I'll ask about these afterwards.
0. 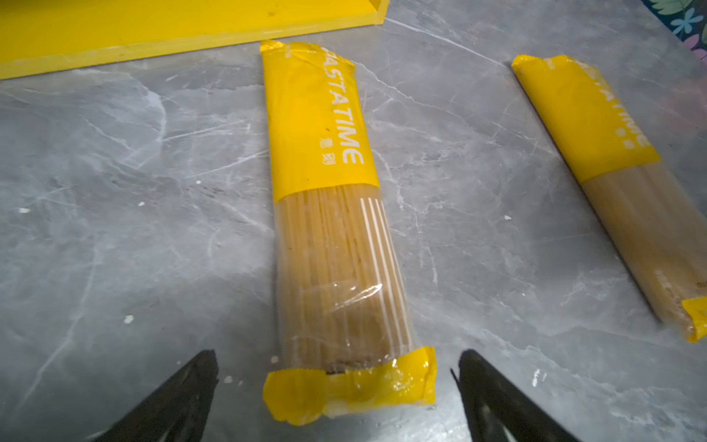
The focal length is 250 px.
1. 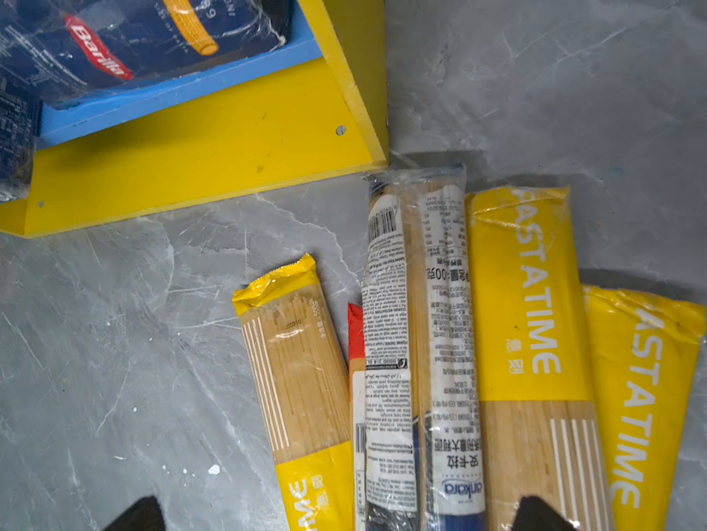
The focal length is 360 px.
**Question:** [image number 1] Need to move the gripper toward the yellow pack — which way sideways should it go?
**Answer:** Right

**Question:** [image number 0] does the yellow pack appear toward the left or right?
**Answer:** Right

